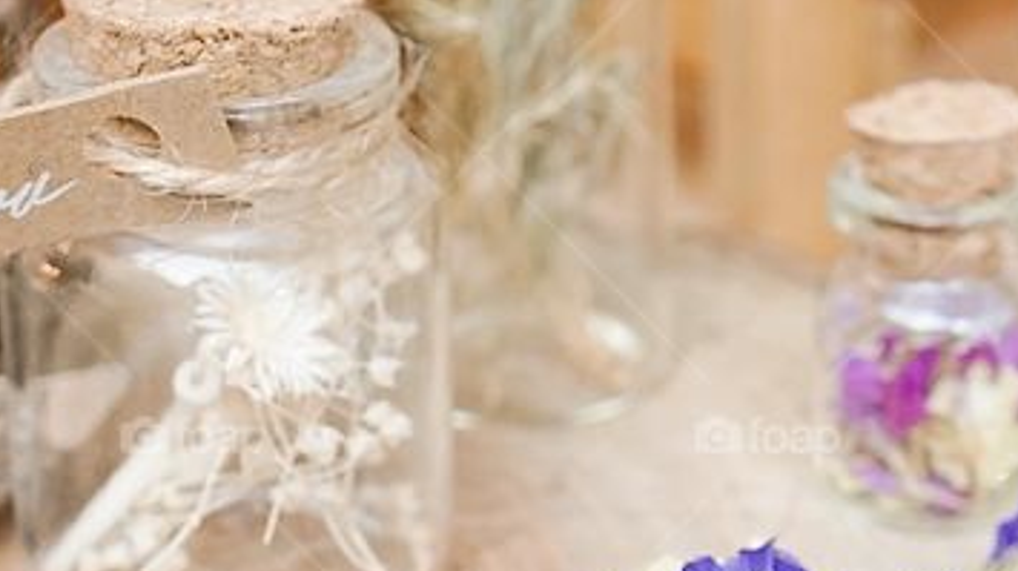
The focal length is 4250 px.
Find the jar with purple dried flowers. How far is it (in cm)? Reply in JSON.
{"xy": [939, 299], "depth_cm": 48.9}
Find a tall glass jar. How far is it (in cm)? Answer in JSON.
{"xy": [239, 357], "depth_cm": 44.7}
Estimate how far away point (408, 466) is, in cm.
47.0
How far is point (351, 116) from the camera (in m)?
0.44
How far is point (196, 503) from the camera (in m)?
0.47
